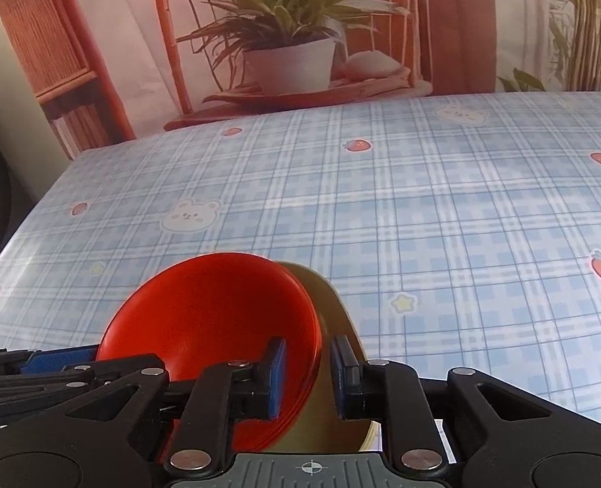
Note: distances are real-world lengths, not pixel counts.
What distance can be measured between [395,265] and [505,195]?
129 mm

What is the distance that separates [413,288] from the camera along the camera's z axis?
10.55 inches

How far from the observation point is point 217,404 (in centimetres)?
7.3

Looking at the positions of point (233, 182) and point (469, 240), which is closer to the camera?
point (469, 240)

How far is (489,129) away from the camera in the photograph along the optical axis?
1.293 feet

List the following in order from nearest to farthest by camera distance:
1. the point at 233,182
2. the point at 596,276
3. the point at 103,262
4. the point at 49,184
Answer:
the point at 596,276 → the point at 103,262 → the point at 233,182 → the point at 49,184

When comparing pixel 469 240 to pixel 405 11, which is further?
pixel 405 11

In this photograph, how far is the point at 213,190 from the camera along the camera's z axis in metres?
0.415

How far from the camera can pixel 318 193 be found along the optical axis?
371mm

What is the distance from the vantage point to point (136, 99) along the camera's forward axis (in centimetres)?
64.2

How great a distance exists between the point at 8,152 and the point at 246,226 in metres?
1.403

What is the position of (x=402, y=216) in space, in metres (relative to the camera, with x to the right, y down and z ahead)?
(0.085, -0.023, 0.323)

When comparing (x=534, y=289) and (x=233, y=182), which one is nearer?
(x=534, y=289)

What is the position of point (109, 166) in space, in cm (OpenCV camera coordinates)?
(-28.8, -11.7, 53.6)

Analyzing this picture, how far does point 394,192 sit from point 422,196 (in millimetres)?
26

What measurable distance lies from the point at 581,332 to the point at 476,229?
12.1cm

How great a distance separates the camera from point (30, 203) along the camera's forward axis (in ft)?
4.336

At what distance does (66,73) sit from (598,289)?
0.835m

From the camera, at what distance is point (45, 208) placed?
0.494 meters

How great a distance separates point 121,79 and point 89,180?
0.740ft

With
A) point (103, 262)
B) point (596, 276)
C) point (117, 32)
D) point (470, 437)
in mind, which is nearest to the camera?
point (470, 437)

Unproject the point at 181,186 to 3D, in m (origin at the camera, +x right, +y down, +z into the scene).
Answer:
(-0.137, -0.067, 0.436)

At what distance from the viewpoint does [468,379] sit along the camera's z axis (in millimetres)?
83
